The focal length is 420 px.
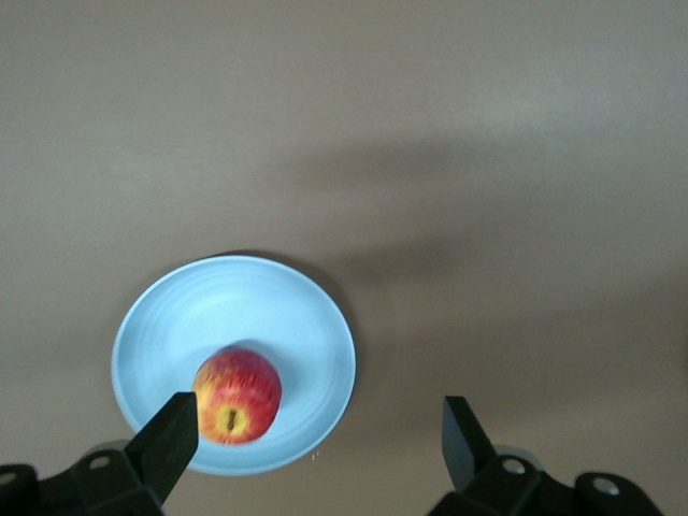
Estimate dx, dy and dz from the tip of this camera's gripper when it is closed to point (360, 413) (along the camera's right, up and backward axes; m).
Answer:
(0.023, -0.083, -0.237)

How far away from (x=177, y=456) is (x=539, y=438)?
41.0 centimetres

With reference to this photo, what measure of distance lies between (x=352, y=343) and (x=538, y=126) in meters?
0.249

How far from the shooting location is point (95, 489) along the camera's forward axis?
9.3 centimetres

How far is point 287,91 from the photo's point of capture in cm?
33.2

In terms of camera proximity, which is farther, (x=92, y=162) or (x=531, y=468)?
(x=92, y=162)

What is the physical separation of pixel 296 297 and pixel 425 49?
0.754 ft

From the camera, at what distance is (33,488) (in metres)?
0.098

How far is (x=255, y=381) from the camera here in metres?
0.322

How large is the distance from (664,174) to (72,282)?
0.535 meters

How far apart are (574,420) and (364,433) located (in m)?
0.222

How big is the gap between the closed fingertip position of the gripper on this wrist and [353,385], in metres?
0.207

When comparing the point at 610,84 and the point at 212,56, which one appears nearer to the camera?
the point at 212,56

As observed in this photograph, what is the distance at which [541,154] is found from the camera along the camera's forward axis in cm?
36.7

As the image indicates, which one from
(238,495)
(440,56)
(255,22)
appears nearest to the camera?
(255,22)

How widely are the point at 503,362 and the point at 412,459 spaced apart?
0.440 ft

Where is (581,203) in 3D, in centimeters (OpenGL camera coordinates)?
(21.5, 5.4, -38.1)

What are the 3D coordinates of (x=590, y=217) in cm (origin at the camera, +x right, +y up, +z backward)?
(22.6, 4.2, -38.5)

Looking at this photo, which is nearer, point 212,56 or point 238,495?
point 212,56

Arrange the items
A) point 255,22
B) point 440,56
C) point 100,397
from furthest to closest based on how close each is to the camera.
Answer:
point 100,397 > point 440,56 > point 255,22

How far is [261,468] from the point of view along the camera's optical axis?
373 mm

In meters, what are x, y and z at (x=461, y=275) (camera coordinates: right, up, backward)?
(0.105, -0.012, -0.383)

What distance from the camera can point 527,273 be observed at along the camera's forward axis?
39.0 cm

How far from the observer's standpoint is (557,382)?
419 millimetres

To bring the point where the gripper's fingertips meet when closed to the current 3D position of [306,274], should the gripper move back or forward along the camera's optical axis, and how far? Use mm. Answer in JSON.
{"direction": "forward", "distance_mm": 201}

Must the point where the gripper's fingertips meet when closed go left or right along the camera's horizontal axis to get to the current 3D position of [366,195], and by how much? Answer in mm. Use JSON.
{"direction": "right", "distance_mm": 26}

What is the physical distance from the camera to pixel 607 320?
411 millimetres
